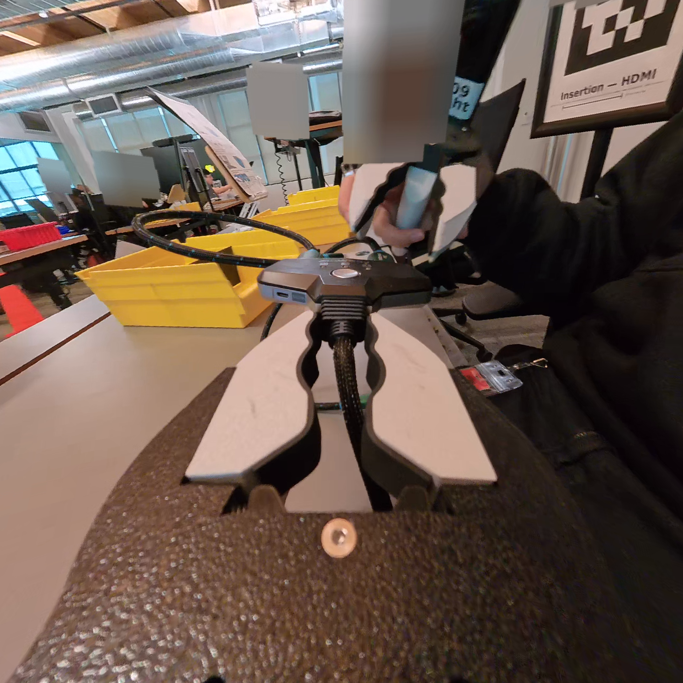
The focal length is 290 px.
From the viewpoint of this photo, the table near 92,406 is 31.6 cm away.
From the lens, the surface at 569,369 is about 28.8 cm away.
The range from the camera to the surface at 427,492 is 6.2 cm.
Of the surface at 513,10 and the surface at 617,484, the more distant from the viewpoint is the surface at 617,484.
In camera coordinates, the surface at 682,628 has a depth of 15.0 cm.
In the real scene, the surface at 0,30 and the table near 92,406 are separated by 650.2 cm, point to point.
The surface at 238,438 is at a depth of 7.0 cm.
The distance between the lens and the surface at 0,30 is 358.1 cm.
